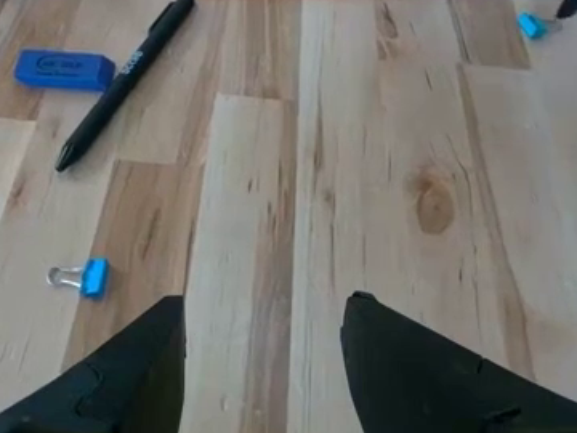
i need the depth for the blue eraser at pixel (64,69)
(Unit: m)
0.255

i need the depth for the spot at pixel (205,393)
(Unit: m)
0.190

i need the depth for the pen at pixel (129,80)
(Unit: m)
0.259

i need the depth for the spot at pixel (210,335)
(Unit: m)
0.202

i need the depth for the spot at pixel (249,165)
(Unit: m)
0.247

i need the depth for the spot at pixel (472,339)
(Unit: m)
0.217

